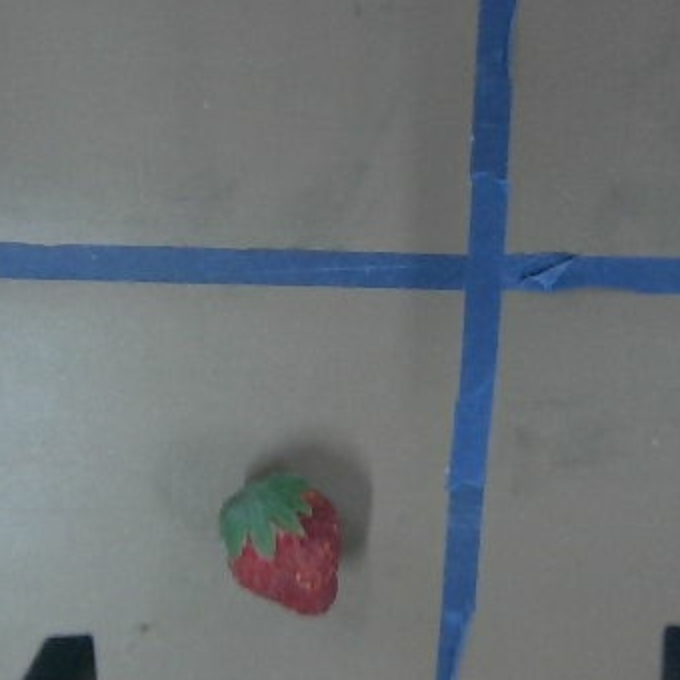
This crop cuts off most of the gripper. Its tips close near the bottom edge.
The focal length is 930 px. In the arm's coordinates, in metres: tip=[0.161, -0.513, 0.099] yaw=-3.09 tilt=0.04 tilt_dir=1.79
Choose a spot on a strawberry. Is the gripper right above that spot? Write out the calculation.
Strawberry: at (281, 527)
Spot straight below the gripper: (346, 467)
Offset right in the picture ≈ -0.018 m
Offset up in the picture ≈ -0.006 m
Picture right, in the arm's axes = (cos(yaw), sin(yaw)) = (cos(-3.09), sin(-3.09)) = (-0.999, -0.052)
Picture up, in the arm's axes = (-sin(yaw), cos(yaw)) = (0.052, -0.999)
Move = offset right × picture right + offset up × picture up = -0.018 × (-0.999, -0.052) + (-0.006) × (0.052, -0.999) = (0.018, 0.007) m
New position = tip + move = (0.161, -0.513) + (0.018, 0.007) = (0.179, -0.506) m
Distance to move = √(0.018² + 0.007²) = 0.019 m
Lined up (within 0.02 m)? 0.019 < 0.02, so yes
